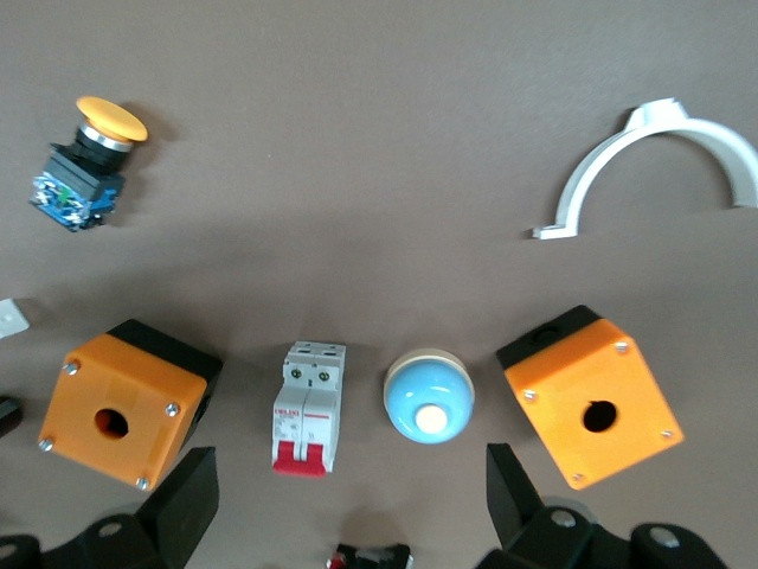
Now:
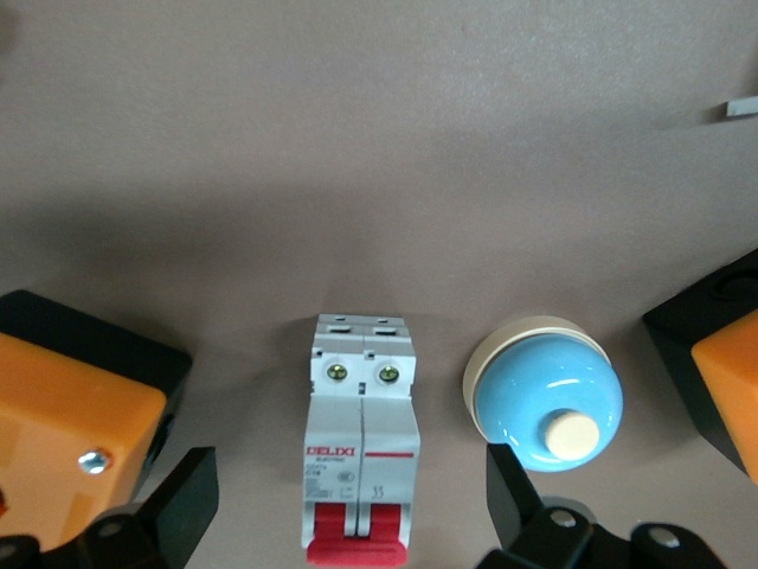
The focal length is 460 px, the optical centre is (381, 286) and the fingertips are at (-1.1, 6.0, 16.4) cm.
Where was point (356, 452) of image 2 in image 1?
[299, 414]
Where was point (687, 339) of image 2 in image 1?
[507, 366]
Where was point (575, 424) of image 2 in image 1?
[431, 412]
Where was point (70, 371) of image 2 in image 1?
[160, 365]
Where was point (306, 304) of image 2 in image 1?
[289, 334]
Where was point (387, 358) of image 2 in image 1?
[324, 367]
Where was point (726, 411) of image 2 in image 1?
[526, 411]
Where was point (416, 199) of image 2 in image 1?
[361, 269]
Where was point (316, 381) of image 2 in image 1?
[285, 377]
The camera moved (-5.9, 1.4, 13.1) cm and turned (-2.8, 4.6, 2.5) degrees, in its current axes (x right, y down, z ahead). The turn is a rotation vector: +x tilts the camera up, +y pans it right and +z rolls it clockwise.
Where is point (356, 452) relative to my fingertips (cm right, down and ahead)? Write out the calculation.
Match in image 1: (299, 414)
Lens distortion: small
Without the rotation = (299, 414) rotated by (2.8, -4.6, -2.5) degrees = (267, 396)
Shift in x = 267 - 356 = -89 px
Pixels from centre = 267 - 381 = -114 px
Depth = (focal length × move right - pixels from centre × move ahead) / shift = (460 × (-5.9) - (-114) × 13.1) / (-89) = (-2714 - (-1493.4)) / (-89) = -1220.6 / (-89) = 13.7 cm
Right of the camera = (x - centre x) × depth / focal length = (356 - 381) × 13.7 / 460 = -0.7 cm
Down from the camera = (y - centre y) × depth / focal length = (452 - 286) × 13.7 / 460 = 4.9 cm
From the fingertips = (right, down, depth) - fingertips = (-0.7, 4.9, 13.7) - (-1.1, 6.0, 16.4) = (0.4, -1.1, -2.7) cm
Would closing now pinch that exact spot? maybe
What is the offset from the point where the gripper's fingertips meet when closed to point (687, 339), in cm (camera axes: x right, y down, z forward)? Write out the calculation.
Match in image 1: (507, 366)
Lens distortion: small
Without the rotation = (507, 366) rotated by (2.8, -4.6, -2.5) degrees = (470, 337)
Shift in x = 470 - 687 = -217 px
Pixels from centre = 470 - 381 = 89 px
Depth = (focal length × move right - pixels from centre × move ahead) / shift = (460 × (-5.9) - 89 × 13.1) / (-217) = (-2714 - 1165.9) / (-217) = -3879.9 / (-217) = 17.9 cm
Right of the camera = (x - centre x) × depth / focal length = (687 - 381) × 17.9 / 460 = 11.9 cm
Down from the camera = (y - centre y) × depth / focal length = (339 - 286) × 17.9 / 460 = 2.1 cm
From the fingertips = (right, down, depth) - fingertips = (11.9, 2.1, 17.9) - (-1.1, 6.0, 16.4) = (13.0, -3.9, 1.5) cm
Would closing now pinch that exact spot? no
